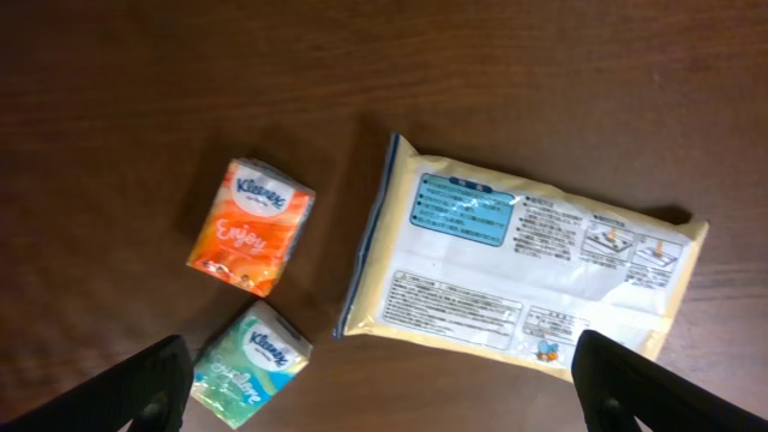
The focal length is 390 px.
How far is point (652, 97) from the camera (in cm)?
25.6
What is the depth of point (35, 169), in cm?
25.4
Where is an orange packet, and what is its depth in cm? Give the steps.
Location: (262, 203)
Opposite edges: (228, 282), (277, 170)
Size in pixels = √((277 − 228)² + (282 − 170)²) = 122 px
Physical size ≈ 7.6 cm
Depth = focal length × physical size ÷ size in pixels = 390 × 7.6 ÷ 122 = 24.3 cm
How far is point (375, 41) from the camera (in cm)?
24.5
